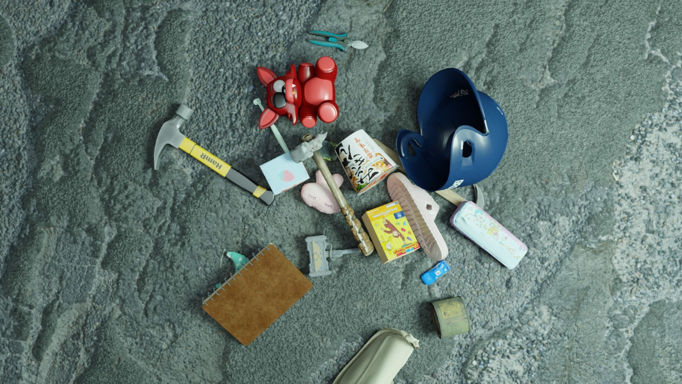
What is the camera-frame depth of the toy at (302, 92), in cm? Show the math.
Opposite edges: (257, 74), (337, 74)
Actual size parallel to the image plane ≈ 19.0 cm
Size in the image = 337 − 257 = 80 px
Focal length ≈ 490 px
Depth = focal length × actual size / size in the image = 490 × 19.0 / 80 = 116.4 cm
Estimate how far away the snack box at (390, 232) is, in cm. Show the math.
Opposite edges: (377, 207), (401, 257)
Actual size parallel to the image plane ≈ 13.3 cm
Size in the image = √((401 − 377)² + (257 − 207)²) = 55 px
Depth = focal length × actual size / size in the image = 490 × 13.3 / 55 = 118.5 cm
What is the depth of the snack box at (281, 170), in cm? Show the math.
Opposite edges: (267, 181), (303, 163)
Actual size parallel to the image plane ≈ 9.7 cm
Size in the image = √((303 − 267)² + (181 − 163)²) = 40 px
Depth = focal length × actual size / size in the image = 490 × 9.7 / 40 = 118.8 cm
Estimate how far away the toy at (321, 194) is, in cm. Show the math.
Opposite edges: (320, 170), (320, 211)
Actual size parallel to the image plane ≈ 10.0 cm
Size in the image = 211 − 170 = 41 px
Depth = focal length × actual size / size in the image = 490 × 10.0 / 41 = 119.5 cm
